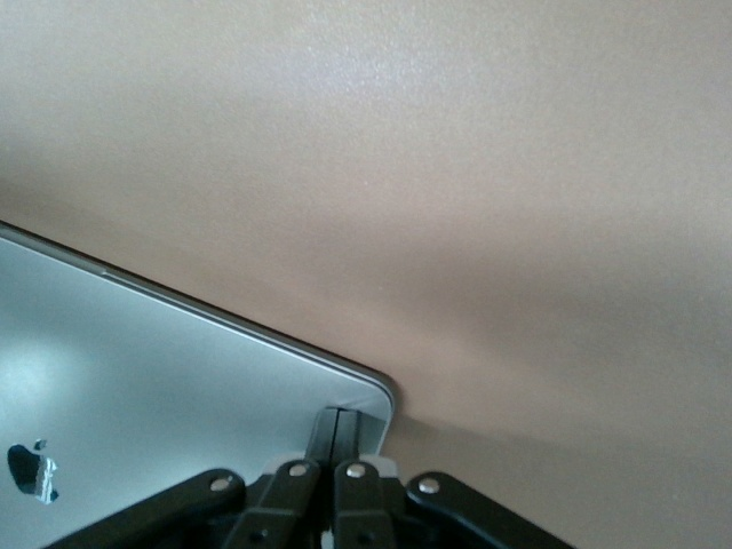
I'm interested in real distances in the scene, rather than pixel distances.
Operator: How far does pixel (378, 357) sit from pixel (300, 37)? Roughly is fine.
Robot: Approx. 0.11 m.
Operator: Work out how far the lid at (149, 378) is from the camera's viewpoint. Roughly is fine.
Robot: Approx. 0.17 m.
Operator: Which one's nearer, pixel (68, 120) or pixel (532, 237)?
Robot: Pixel (532, 237).
